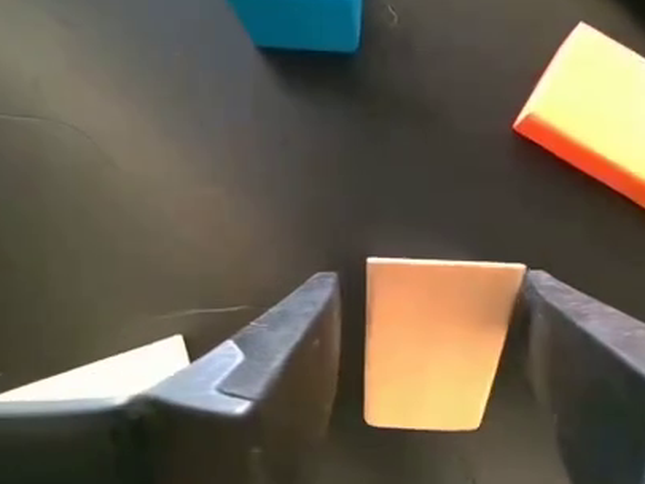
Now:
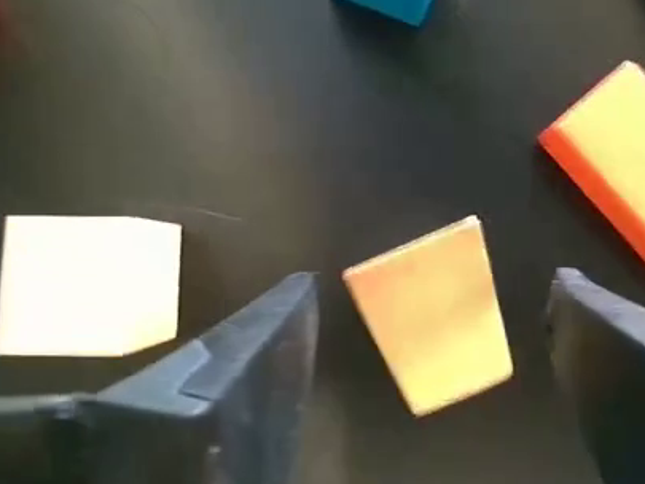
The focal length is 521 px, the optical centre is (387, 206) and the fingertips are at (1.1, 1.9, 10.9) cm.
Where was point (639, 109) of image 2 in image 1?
[603, 68]
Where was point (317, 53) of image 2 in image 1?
[261, 109]
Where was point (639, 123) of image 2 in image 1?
[608, 82]
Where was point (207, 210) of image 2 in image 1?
[202, 308]
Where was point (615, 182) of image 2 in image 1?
[599, 147]
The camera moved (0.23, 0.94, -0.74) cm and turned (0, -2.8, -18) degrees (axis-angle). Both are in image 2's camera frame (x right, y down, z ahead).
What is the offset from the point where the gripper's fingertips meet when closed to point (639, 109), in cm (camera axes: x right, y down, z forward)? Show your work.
Match in image 1: (603, 68)
Lens distortion: small
With the camera's turn undone = (603, 68) rotated by (0, 2.8, 18) degrees = (666, 144)
Shift in y = 144 - 109 = 35 px
Pixels from centre = 144 - 206 = -62 px
Depth = (focal length * move down - pixels from centre * move ahead) / shift = (521 * 0.94 - (-62) * (-0.74)) / 35 = (489.74 - 45.88) / 35 = 443.86 / 35 = 12.7 cm
Right of the camera = (x - centre x) * depth / focal length = (639 - 387) * 12.7 / 521 = 6.1 cm
Down from the camera = (y - centre y) * depth / focal length = (109 - 206) * 12.7 / 521 = -2.4 cm
From the fingertips = (right, down, depth) - fingertips = (6.1, -2.4, 12.7) - (1.1, 1.9, 10.9) = (5.0, -4.3, 1.8) cm
Between the fingers? no
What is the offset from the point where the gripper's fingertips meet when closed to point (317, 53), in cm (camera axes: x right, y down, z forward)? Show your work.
Match in image 1: (261, 109)
Lens distortion: small
With the camera's turn undone = (261, 109) rotated by (0, 2.8, 18) degrees = (323, 80)
Shift in y = 80 - 53 = 27 px
Pixels from centre = 80 - 206 = -126 px
Depth = (focal length * move down - pixels from centre * move ahead) / shift = (521 * 0.94 - (-126) * (-0.74)) / 27 = (489.74 - 93.24) / 27 = 396.5 / 27 = 14.7 cm
Right of the camera = (x - centre x) * depth / focal length = (317 - 387) * 14.7 / 521 = -2.0 cm
Down from the camera = (y - centre y) * depth / focal length = (53 - 206) * 14.7 / 521 = -4.3 cm
From the fingertips = (right, down, depth) - fingertips = (-2.0, -4.3, 14.7) - (1.1, 1.9, 10.9) = (-3.1, -6.2, 3.8) cm
Between the fingers? no
